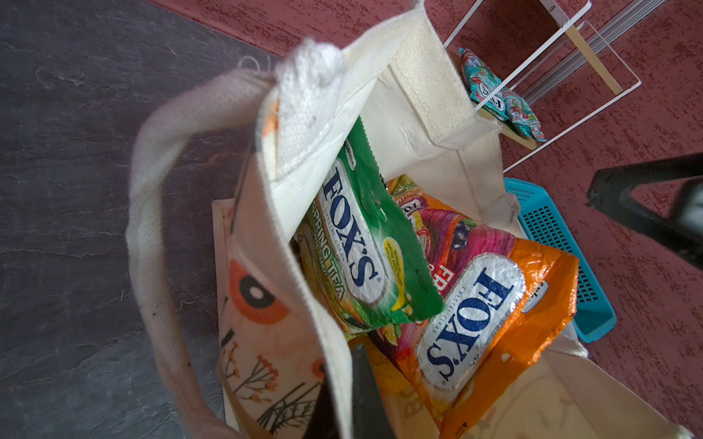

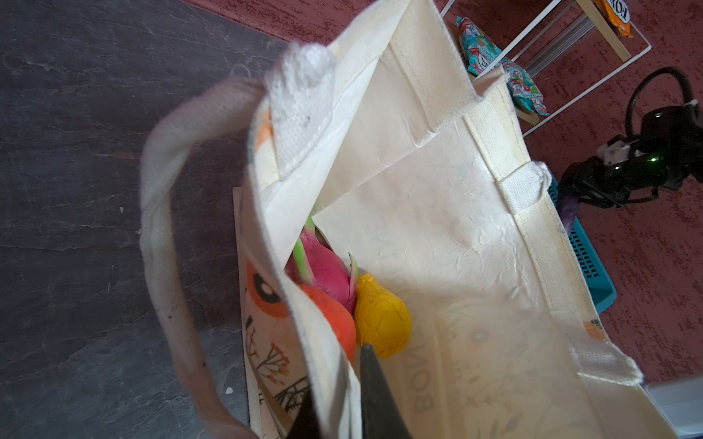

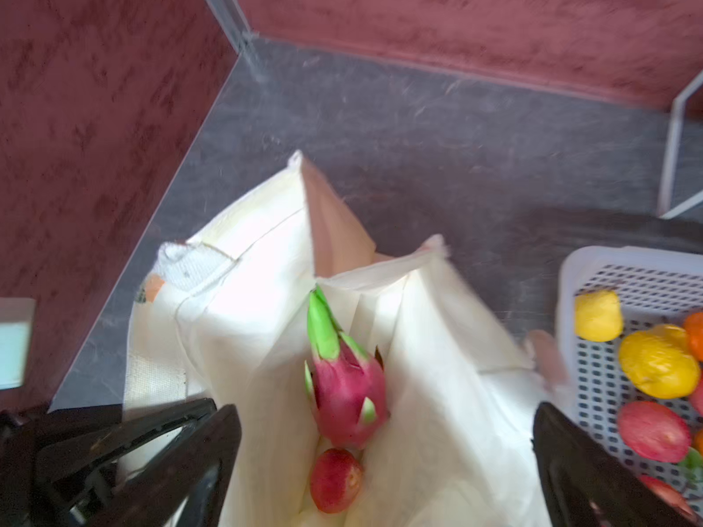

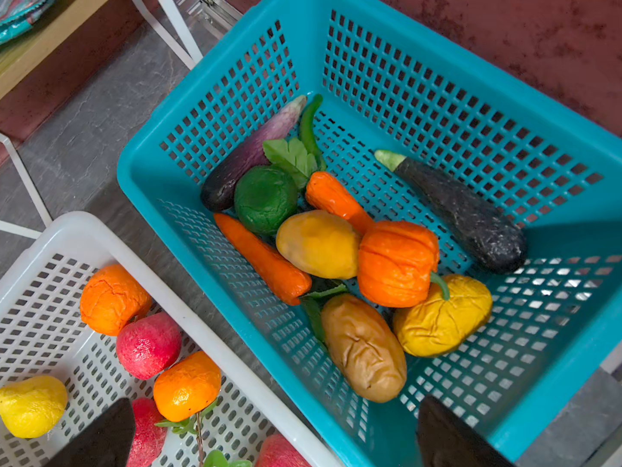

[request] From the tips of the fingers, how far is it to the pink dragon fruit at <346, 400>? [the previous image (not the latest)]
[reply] Roughly 9 inches
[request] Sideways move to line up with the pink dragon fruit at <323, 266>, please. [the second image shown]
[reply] Left 1 inch
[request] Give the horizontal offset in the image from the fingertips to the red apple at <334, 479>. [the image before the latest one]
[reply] Left 2 inches
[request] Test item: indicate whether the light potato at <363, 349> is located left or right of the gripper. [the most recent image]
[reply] Right
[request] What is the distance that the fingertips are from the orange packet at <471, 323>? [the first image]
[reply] Roughly 4 inches
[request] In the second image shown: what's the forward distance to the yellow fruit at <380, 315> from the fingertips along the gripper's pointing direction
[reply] Roughly 5 inches
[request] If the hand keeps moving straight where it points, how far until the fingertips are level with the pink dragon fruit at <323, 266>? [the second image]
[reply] Roughly 6 inches
